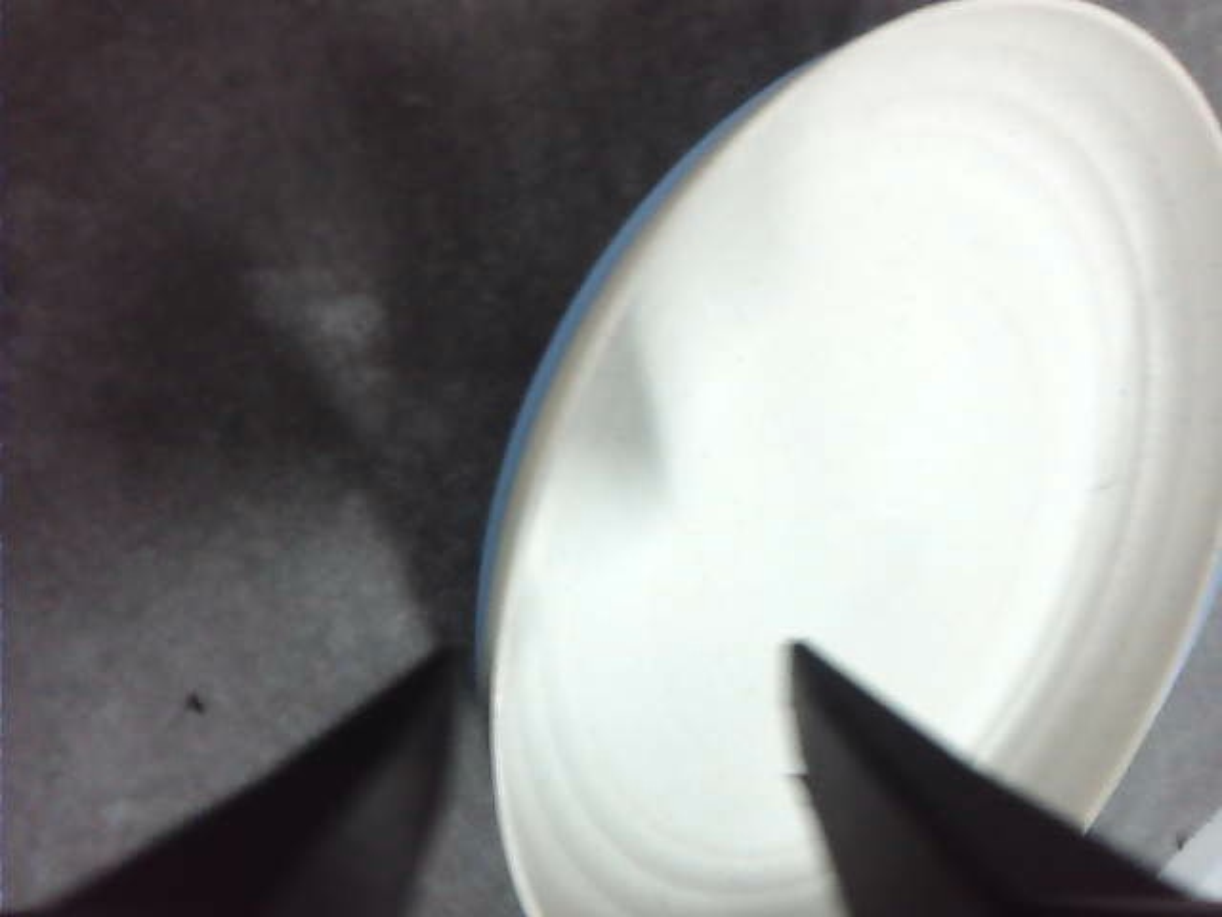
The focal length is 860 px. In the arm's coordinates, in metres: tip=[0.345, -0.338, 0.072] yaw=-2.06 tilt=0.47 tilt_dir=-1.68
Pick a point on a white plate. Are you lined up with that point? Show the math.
White plate: at (875, 400)
Where the gripper would land: (552, 597)
Error right in the picture ≈ 0.073 m
Error up in the picture ≈ 0.030 m
Picture right, in the arm's axes = (cos(yaw), sin(yaw)) = (cos(-2.06), sin(-2.06)) = (-0.470, -0.883)
Picture up, in the arm's axes = (-sin(yaw), cos(yaw)) = (0.883, -0.470)
Move = error right * picture right + error up * picture up = 0.073 * (-0.470, -0.883) + 0.030 * (0.883, -0.470) = (-0.008, -0.079) m
New position = tip + move = (0.345, -0.338) + (-0.008, -0.079) = (0.337, -0.417) m
Distance to move = sqrt((-0.008)^2 + (-0.079)^2) = 0.079 m
Lined up (within 0.02 m)? 0.079 >= 0.02, so no
